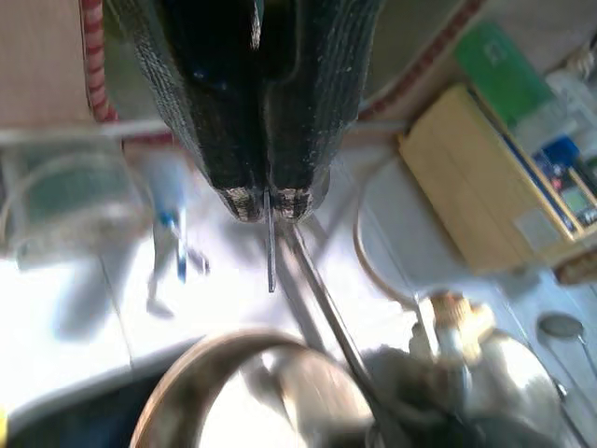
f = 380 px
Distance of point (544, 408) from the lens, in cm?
39.2 cm
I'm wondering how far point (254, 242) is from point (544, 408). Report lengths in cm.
37.1 cm
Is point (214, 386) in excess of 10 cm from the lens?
Yes
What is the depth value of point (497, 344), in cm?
41.8 cm
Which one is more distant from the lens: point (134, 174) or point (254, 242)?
Point (254, 242)
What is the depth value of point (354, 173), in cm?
62.0 cm
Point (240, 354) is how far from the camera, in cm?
34.7 cm
